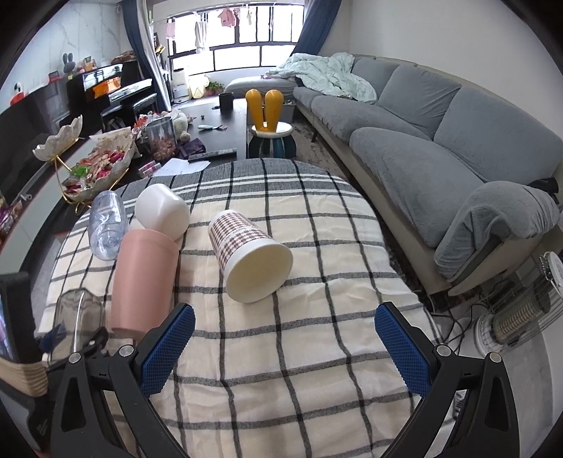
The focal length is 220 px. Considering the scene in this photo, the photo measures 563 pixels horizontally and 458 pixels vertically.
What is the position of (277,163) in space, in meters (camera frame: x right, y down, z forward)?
(-0.015, -0.157, 0.412)

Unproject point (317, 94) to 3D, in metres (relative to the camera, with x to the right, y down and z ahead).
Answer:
(0.259, -1.160, 1.404)

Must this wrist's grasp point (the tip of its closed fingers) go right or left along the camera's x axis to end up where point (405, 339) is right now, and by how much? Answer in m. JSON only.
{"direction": "right", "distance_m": 0.049}

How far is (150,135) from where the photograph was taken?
56.8 centimetres

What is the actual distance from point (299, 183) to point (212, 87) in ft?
14.642

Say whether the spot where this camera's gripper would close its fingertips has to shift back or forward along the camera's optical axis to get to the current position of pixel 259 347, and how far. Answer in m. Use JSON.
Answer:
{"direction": "forward", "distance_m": 0.064}

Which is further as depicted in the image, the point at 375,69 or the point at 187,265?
the point at 375,69

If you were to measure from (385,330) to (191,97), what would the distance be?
4779 millimetres

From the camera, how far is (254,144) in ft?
4.163

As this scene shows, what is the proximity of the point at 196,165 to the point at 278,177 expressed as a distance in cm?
34.5

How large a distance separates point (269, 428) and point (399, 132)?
1177 mm

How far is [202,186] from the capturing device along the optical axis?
361 millimetres

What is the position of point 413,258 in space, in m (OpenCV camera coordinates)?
(0.440, 0.057, 0.649)

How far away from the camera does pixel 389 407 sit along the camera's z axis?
0.480 feet

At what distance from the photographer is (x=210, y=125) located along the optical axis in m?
0.871

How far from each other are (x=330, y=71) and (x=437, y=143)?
1420 millimetres

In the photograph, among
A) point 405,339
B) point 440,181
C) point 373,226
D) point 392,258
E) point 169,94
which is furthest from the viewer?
point 169,94

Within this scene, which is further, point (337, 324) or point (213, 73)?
point (213, 73)

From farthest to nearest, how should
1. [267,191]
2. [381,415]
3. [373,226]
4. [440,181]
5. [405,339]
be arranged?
1. [440,181]
2. [267,191]
3. [373,226]
4. [381,415]
5. [405,339]

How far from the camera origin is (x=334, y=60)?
1710 millimetres

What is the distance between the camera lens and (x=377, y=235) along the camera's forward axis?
29.5 cm

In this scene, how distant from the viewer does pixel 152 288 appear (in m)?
0.176

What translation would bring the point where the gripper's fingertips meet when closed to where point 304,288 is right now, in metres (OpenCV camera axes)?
(0.022, 0.015, 0.109)

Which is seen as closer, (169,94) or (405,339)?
(405,339)

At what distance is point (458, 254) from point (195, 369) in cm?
58.3

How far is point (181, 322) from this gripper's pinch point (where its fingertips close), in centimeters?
6.4

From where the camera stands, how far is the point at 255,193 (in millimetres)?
347
